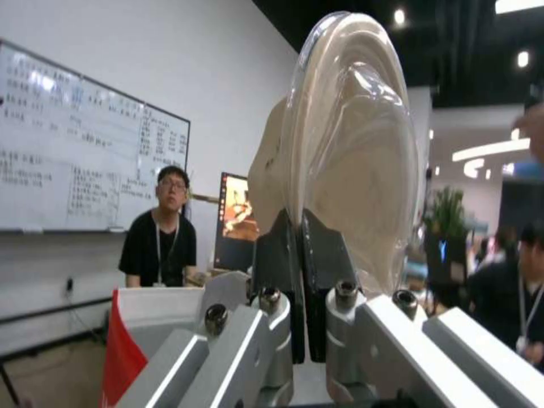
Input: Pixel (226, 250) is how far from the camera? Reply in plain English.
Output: Roughly 114cm from the viewpoint.
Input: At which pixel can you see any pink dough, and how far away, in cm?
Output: I don't see any pink dough in this image.
